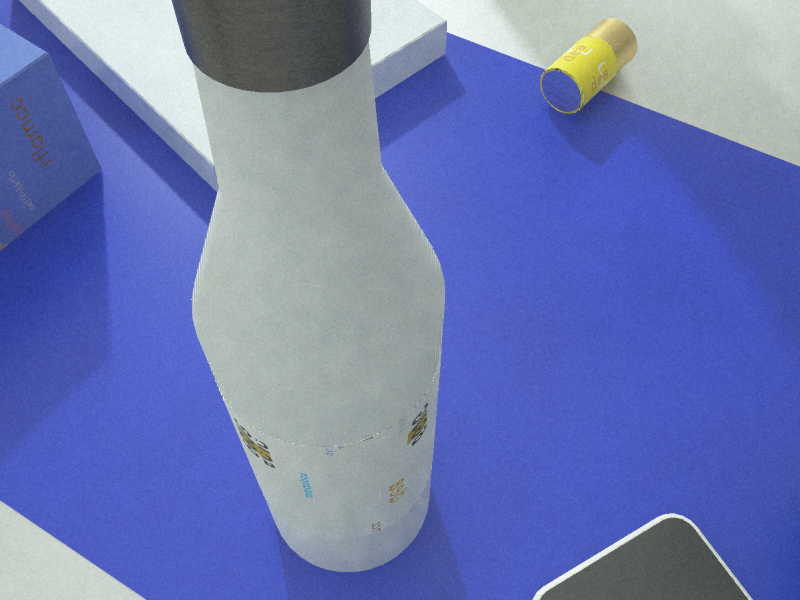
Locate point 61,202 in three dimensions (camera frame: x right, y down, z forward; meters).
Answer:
(-0.160, -0.046, 0.388)

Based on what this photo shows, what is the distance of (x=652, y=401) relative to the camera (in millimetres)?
330

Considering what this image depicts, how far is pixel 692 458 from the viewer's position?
1.040 feet

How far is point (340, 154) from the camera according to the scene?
0.453 feet

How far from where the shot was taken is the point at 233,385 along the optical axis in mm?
184

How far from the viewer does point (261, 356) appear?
172 millimetres

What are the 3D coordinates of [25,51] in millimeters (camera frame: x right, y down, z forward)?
(-155, -103, 338)

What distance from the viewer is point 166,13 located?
42.7 cm

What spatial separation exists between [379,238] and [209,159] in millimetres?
232

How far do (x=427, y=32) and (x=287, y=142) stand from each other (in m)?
0.310

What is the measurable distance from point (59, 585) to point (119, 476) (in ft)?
0.141

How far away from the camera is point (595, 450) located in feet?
1.046

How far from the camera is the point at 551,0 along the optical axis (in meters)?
0.468

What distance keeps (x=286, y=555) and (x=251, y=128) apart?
0.678 feet

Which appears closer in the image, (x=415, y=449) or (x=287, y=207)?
(x=287, y=207)

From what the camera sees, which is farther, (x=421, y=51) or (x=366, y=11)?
(x=421, y=51)

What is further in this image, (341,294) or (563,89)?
(563,89)
